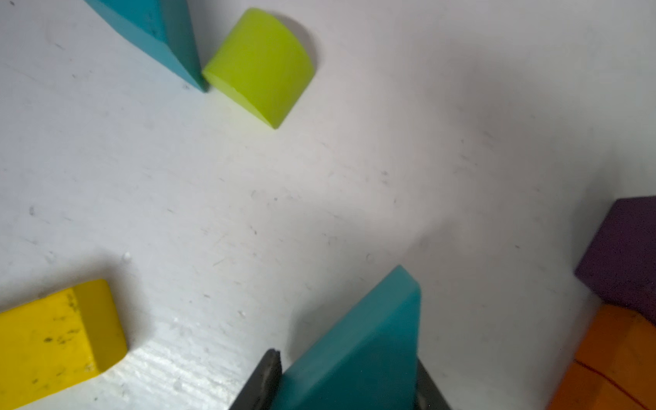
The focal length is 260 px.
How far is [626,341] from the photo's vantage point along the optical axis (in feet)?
0.334

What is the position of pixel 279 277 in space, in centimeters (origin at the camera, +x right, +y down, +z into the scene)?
(-2.0, 2.8, 10.7)

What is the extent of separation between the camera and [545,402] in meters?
0.111

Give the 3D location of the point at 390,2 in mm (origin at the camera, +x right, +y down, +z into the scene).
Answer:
(29, -86, 120)

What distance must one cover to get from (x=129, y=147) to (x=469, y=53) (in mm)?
153

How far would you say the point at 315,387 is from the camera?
68mm

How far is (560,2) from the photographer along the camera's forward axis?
127mm

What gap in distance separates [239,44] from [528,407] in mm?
186

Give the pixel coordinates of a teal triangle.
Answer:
(355, 343)

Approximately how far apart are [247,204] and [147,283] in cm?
4.7

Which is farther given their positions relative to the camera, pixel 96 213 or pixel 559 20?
pixel 559 20

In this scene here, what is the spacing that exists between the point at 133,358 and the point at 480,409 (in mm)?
145

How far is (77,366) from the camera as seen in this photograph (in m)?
0.087

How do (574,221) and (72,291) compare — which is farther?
(574,221)

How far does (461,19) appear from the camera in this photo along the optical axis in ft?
0.403

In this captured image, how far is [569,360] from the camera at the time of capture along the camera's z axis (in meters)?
0.113

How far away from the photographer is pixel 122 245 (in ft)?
0.339
